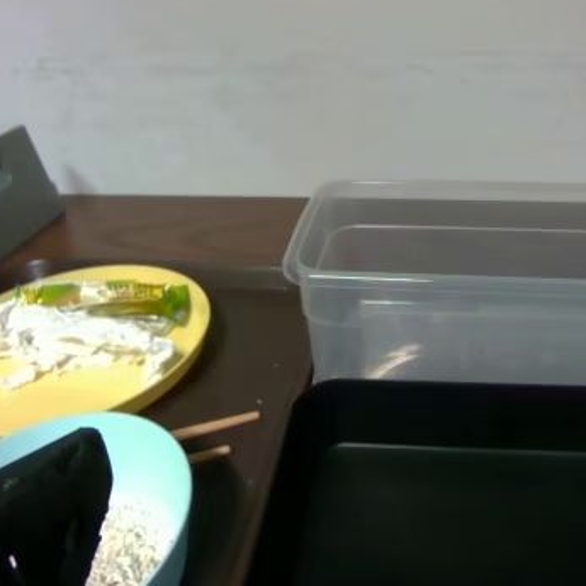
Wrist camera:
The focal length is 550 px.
- Tell me whether the jaws would still fall short of the black tray at x=452, y=483 once pushed 22 cm along their axis.
- nope
- How far should the hand move laterally to line up with the black tray at x=452, y=483? Use a full sentence.
- The lateral offset of the black tray at x=452, y=483 from the gripper fingertips is 4.0 cm to the right.
- Determine the vertical component, in the gripper camera image, of the black tray at x=452, y=483's offset from the gripper's pointing line. Use a full sentence.
- From the hand camera's perspective, the black tray at x=452, y=483 is offset from the gripper centerline by 14.6 cm down.
